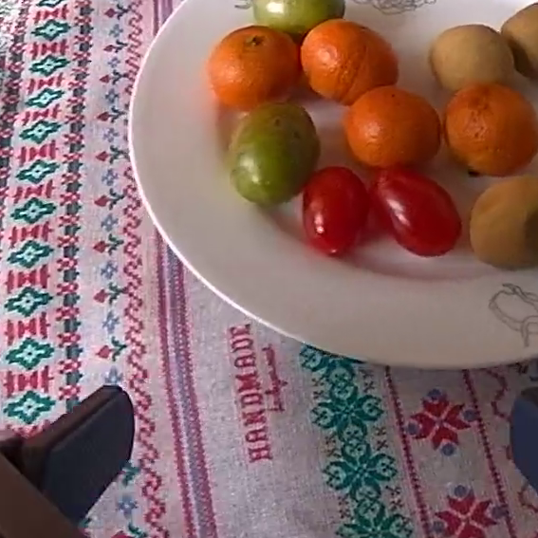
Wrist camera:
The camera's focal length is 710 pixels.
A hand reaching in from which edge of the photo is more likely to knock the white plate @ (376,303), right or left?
right
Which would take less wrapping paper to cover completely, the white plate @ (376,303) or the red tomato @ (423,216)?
the red tomato
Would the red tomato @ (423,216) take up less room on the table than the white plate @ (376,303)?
yes
